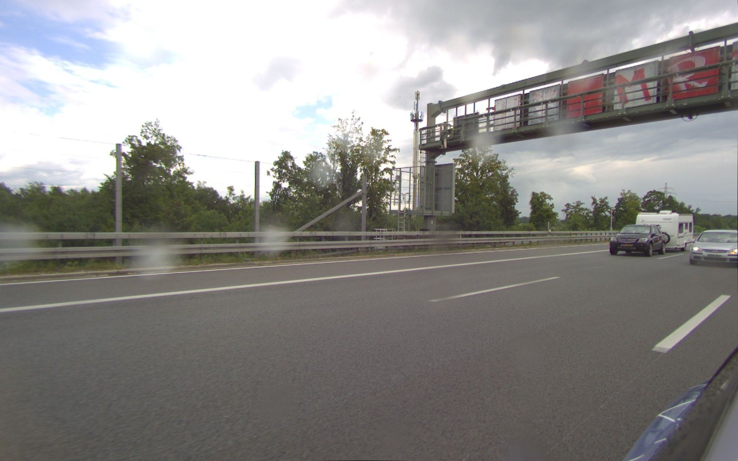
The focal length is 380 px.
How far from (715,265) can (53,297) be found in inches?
845

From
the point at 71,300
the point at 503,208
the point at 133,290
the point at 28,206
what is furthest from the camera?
the point at 28,206

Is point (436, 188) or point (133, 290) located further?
point (436, 188)

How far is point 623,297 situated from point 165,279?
431 inches

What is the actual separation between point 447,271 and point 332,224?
1927cm

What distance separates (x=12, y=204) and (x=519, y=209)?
73.8m

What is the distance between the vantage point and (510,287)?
360 inches

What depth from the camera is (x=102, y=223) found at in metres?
23.3

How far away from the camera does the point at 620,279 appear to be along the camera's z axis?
1077 cm

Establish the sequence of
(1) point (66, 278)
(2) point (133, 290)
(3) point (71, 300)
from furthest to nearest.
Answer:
(1) point (66, 278) > (2) point (133, 290) > (3) point (71, 300)

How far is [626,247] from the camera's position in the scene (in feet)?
70.2

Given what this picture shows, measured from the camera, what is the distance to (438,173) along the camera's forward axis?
24.3m

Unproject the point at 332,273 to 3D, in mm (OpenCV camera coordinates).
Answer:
(-940, 1373, 11444)

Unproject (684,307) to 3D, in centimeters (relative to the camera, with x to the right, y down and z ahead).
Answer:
(588, 144, 700)

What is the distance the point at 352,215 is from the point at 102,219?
17422mm

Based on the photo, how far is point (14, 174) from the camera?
37.1 ft

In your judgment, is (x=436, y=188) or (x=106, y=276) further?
(x=436, y=188)

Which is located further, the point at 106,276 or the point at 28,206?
the point at 28,206

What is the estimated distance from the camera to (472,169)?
166ft

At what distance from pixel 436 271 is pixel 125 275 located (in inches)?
357

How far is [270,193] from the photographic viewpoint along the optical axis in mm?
34050

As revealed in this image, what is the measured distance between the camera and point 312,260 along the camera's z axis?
1562cm

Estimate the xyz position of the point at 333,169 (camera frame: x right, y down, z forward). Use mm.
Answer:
(-3431, -6162, 42841)
